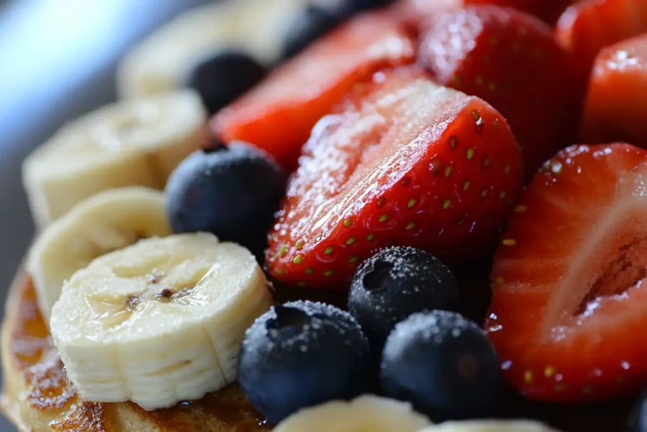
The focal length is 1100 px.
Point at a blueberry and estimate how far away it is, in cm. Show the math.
Pixel: (301, 358)
Endpoints: (238, 379), (365, 338)
Apparent span = √((365 - 238)² + (379 - 338)²) = 133 px
Actual span ≈ 1.5 cm
Distance from the camera = focal length · actual span / apparent span = 1100 · 1.5 / 133 = 12.4 cm
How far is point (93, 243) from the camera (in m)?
0.163
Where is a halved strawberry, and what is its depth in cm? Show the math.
Pixel: (395, 179)
Endpoints: (266, 253), (507, 125)
Apparent span = √((507 - 266)² + (253 - 125)²) = 273 px
Actual span ≈ 3.4 cm
Distance from the camera = focal length · actual span / apparent span = 1100 · 3.4 / 273 = 13.7 cm
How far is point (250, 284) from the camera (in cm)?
13.8
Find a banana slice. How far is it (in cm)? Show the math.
Pixel: (158, 319)
Endpoints: (61, 357), (263, 277)
Apparent span = √((263 - 61)² + (357 - 277)²) = 217 px
Actual span ≈ 2.7 cm
Distance from the camera = focal length · actual span / apparent span = 1100 · 2.7 / 217 = 13.7 cm
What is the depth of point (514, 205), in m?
0.142
